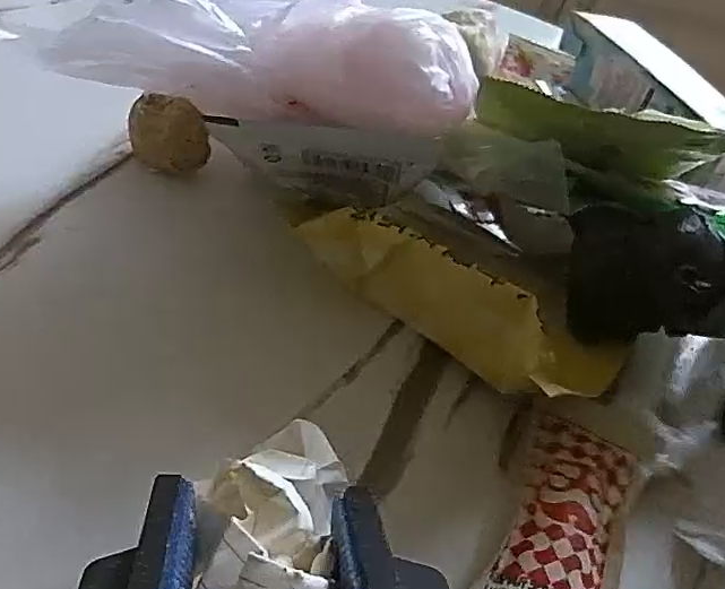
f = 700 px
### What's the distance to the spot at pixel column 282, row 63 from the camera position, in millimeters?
224 mm

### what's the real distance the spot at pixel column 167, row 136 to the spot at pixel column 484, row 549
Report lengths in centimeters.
19.1 cm

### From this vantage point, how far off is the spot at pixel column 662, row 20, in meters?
0.752 m

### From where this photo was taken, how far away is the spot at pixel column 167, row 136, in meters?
0.279 m

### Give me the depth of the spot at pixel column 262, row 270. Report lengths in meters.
0.269 m

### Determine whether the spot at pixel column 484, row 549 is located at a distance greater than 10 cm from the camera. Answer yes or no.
Yes

